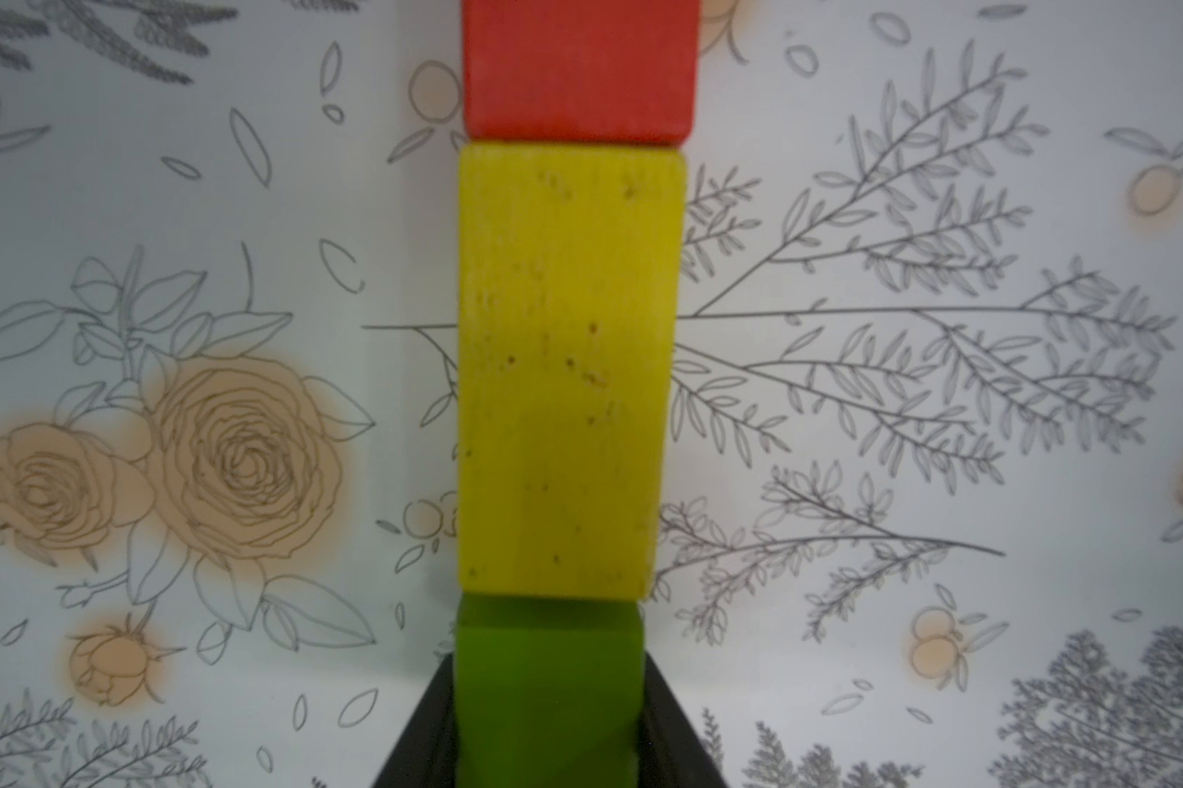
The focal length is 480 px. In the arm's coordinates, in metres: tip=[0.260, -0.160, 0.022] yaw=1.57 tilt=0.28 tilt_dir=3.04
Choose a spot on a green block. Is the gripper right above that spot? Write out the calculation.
Green block: at (548, 656)
Spot straight below the gripper: (539, 673)
Error right in the image ≈ 0.001 m
Error up in the image ≈ 0.019 m
Image right, in the arm's axes = (cos(yaw), sin(yaw)) = (cos(1.57), sin(1.57)) = (0.001, 1.000)
Image up, in the arm's axes = (-sin(yaw), cos(yaw)) = (-1.000, 0.001)
Move = error right · image right + error up · image up = 0.001 · (0.001, 1.000) + 0.019 · (-1.000, 0.001) = (-0.019, 0.001) m
Target = tip + move = (0.260, -0.160) + (-0.019, 0.001) = (0.241, -0.159) m
Length of the move = √((-0.019)² + 0.001²) = 0.019 m
Lined up (within 0.02 m)? 0.019 < 0.02, so yes
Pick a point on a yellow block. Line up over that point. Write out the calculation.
Yellow block: at (539, 311)
Spot straight below the gripper: (539, 673)
Error right in the image ≈ 0.000 m
Error up in the image ≈ 0.066 m
Image right, in the arm's axes = (cos(yaw), sin(yaw)) = (cos(1.57), sin(1.57)) = (0.001, 1.000)
Image up, in the arm's axes = (-sin(yaw), cos(yaw)) = (-1.000, 0.001)
Move = error right · image right + error up · image up = 0.000 · (0.001, 1.000) + 0.066 · (-1.000, 0.001) = (-0.066, 0.000) m
Target = tip + move = (0.260, -0.160) + (-0.066, 0.000) = (0.194, -0.160) m
Length of the move = √((-0.066)² + 0.000²) = 0.066 m
Lined up before moving (within 0.02 m)? 0.066 ≥ 0.02, so no
